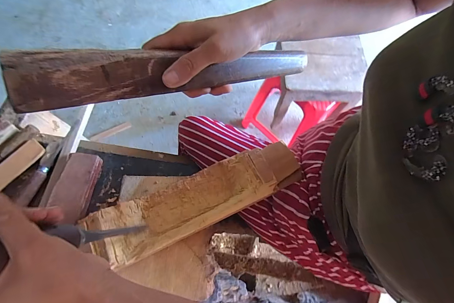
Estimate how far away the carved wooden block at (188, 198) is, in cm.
39.5
